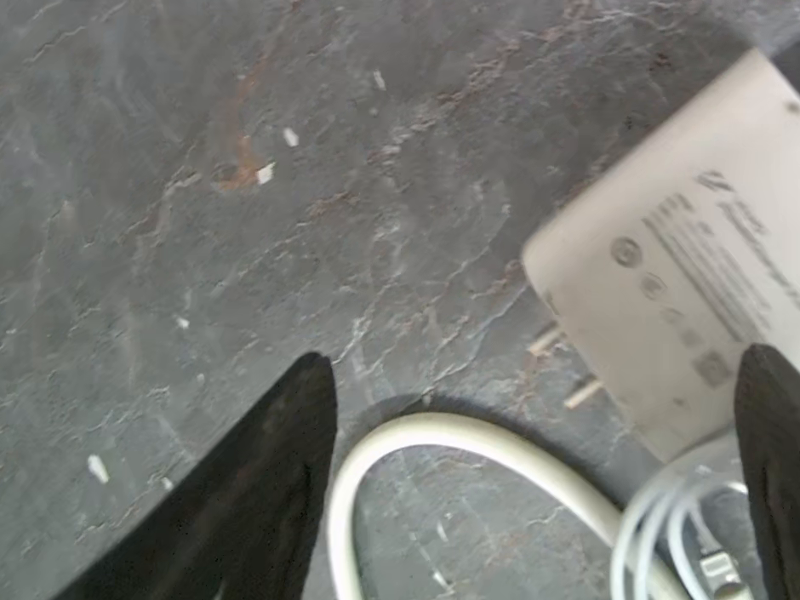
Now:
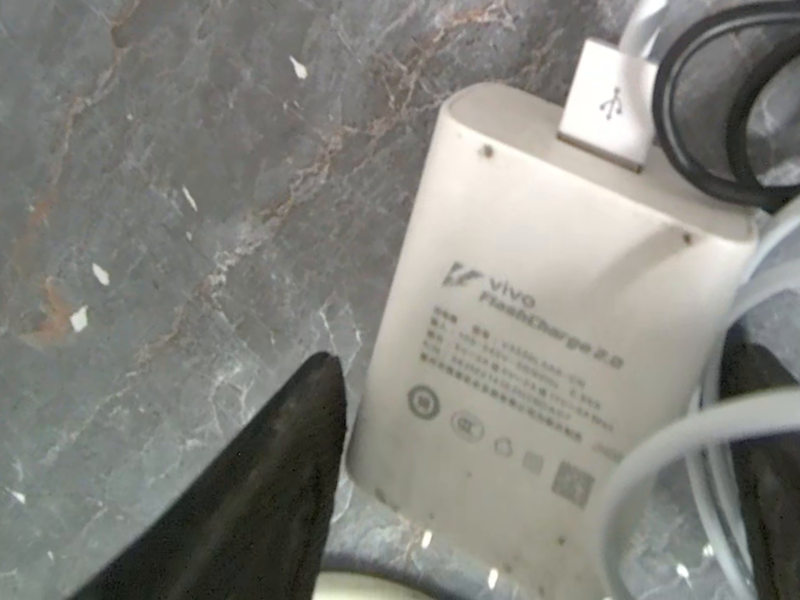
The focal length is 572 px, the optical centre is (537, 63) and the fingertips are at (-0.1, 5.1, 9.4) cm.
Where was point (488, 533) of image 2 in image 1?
[621, 367]
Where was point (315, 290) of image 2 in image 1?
[475, 166]
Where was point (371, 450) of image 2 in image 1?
[560, 262]
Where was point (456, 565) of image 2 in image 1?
[562, 420]
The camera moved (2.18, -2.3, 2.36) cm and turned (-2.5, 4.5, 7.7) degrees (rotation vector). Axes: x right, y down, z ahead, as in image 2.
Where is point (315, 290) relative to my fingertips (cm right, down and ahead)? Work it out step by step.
Match in image 1: (475, 166)
Lens distortion: small
With the camera's turn undone = (475, 166) rotated by (2.5, -4.5, -7.7) degrees = (443, 152)
Parallax in y = 152 - 290 = -138 px
Pixels from centre = 152 - 63 = 89 px
Depth = (focal length × move down - pixels from centre × move ahead) / parallax = (572 × (-2.3) - 89 × 2.36) / (-138) = (-1315.6 - 210.04) / (-138) = -1525.64 / (-138) = 11.1 cm
Right of the camera ≈ -4.3 cm
Down from the camera ≈ 4.1 cm
From the fingertips = (right, down, depth) - fingertips = (-4.3, 4.1, 11.1) - (-0.1, 5.1, 9.4) = (-4.2, -1.0, 1.7) cm
Would the fingertips close on that exact spot? no
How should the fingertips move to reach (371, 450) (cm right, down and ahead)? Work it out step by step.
Match in image 1: (560, 262)
Lens distortion: small
With the camera's turn undone = (560, 262) rotated by (2.5, -4.5, -7.7) degrees = (540, 232)
Parallax in y = 232 - 450 = -218 px
Pixels from centre = 232 - 63 = 169 px
Depth = (focal length × move down - pixels from centre × move ahead) / parallax = (572 × (-2.3) - 169 × 2.36) / (-218) = (-1315.6 - 398.84) / (-218) = -1714.44 / (-218) = 7.9 cm
Right of the camera ≈ -2.3 cm
Down from the camera ≈ 5.0 cm
From the fingertips = (right, down, depth) - fingertips = (-2.3, 5.0, 7.9) - (-0.1, 5.1, 9.4) = (-2.2, -0.1, -1.5) cm
Would the fingertips close on that exact spot? maybe
